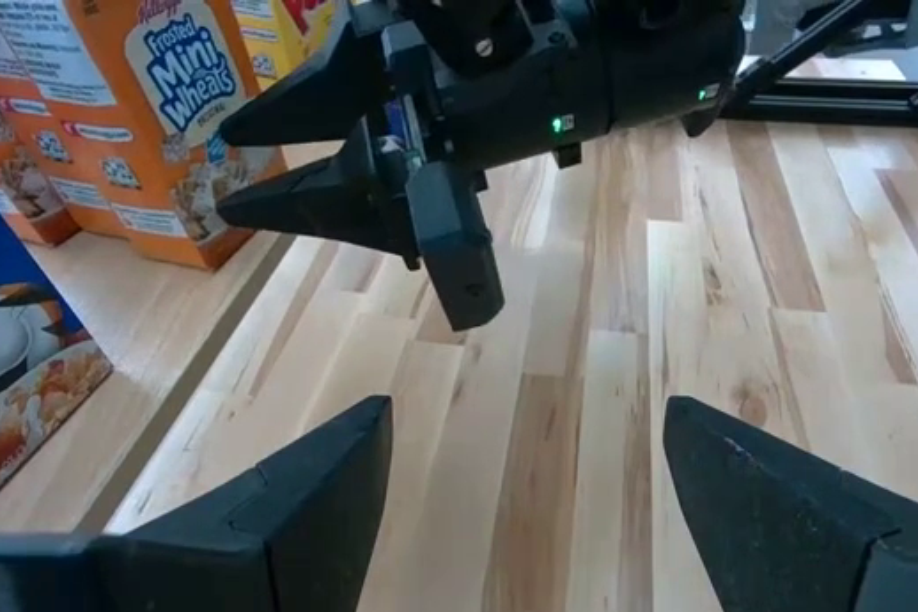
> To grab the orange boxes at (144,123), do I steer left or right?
left
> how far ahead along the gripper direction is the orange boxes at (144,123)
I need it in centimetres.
12.8
